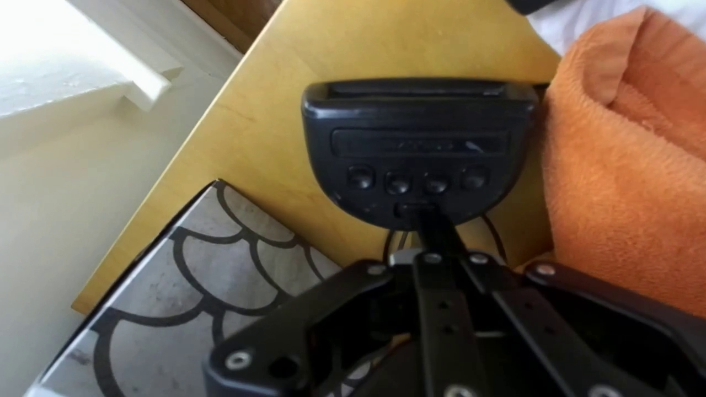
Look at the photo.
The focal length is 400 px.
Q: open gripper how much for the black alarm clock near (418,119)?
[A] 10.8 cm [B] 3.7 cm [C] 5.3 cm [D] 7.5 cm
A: C
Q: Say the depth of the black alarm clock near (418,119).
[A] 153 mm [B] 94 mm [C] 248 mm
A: A
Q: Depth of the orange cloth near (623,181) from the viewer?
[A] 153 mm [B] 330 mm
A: A
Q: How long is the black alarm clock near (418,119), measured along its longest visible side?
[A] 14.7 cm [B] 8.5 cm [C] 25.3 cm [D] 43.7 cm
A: B
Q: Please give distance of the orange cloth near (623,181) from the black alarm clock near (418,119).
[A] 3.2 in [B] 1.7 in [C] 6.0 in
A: A
